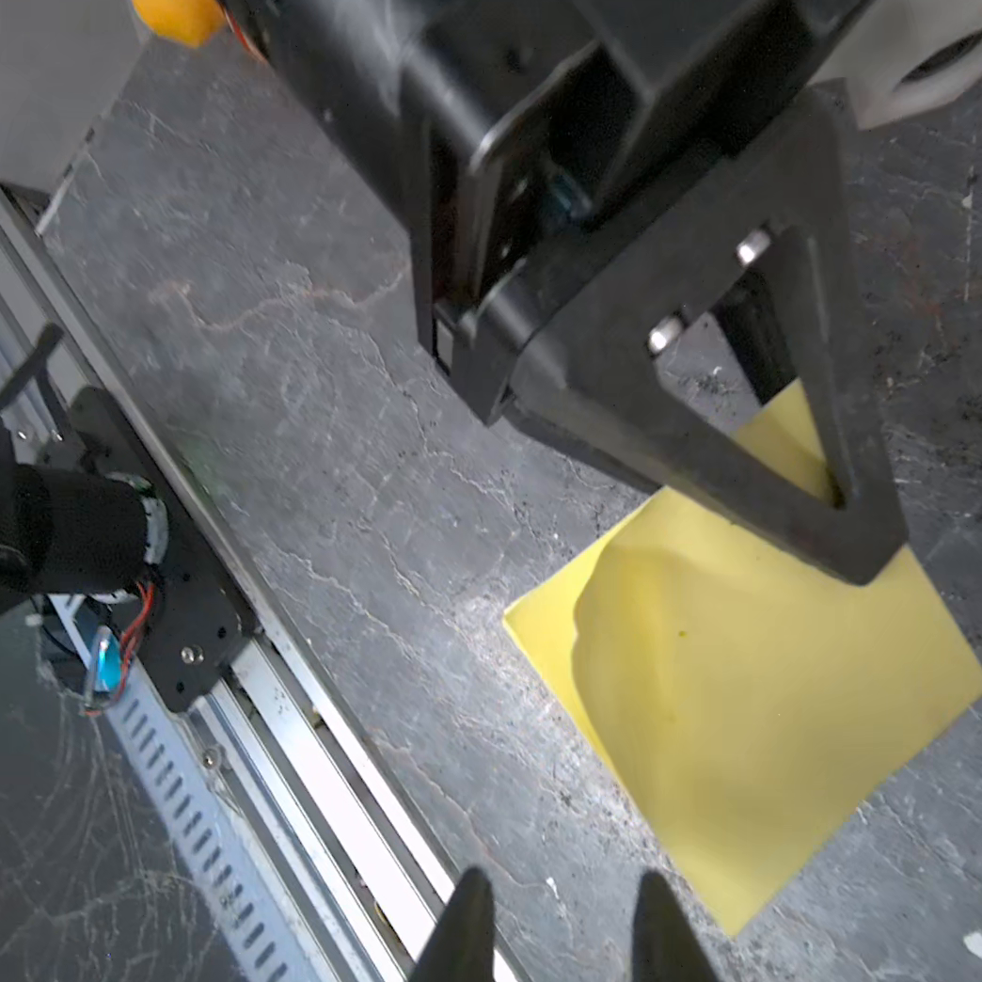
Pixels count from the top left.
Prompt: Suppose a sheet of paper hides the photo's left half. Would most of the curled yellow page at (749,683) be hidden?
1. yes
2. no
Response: 2.

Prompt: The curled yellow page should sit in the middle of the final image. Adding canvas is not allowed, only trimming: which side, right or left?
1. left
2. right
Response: 1.

